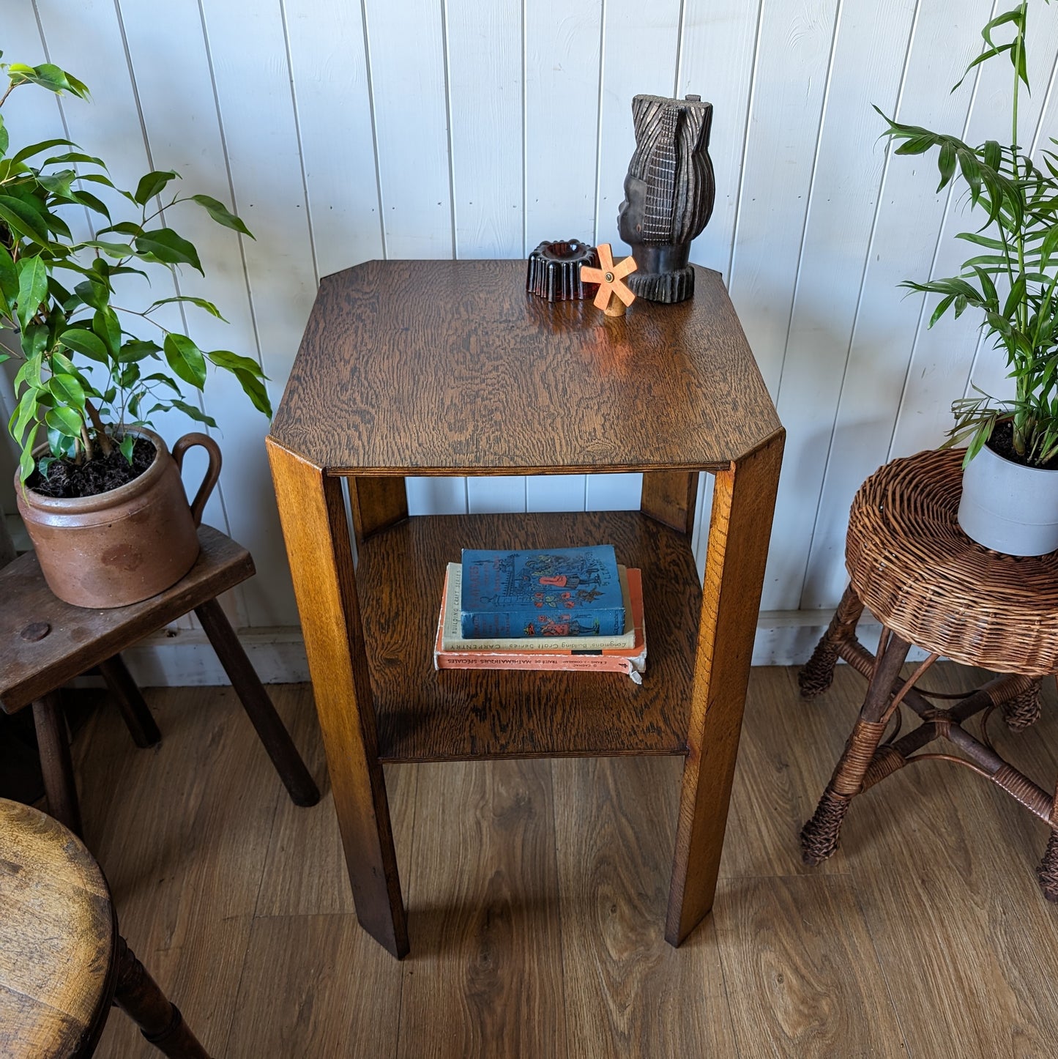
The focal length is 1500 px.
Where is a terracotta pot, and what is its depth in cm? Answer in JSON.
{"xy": [121, 531], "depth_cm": 135.8}
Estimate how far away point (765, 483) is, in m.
1.195
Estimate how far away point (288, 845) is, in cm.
159.3
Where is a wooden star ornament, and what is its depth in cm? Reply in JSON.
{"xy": [610, 282], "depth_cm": 130.4}
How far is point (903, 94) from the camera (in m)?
1.410
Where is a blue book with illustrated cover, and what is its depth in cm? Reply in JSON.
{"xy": [542, 593], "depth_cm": 142.2}
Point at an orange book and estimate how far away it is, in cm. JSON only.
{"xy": [556, 657], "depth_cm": 140.8}
